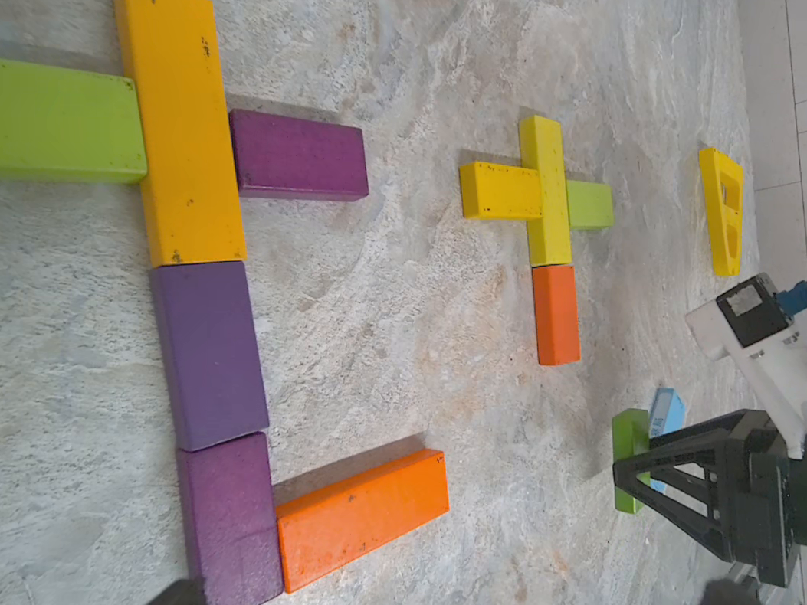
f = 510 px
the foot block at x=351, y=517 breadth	3.2 centimetres
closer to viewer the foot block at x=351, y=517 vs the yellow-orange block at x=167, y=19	The yellow-orange block
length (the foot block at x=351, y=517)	8.2 centimetres
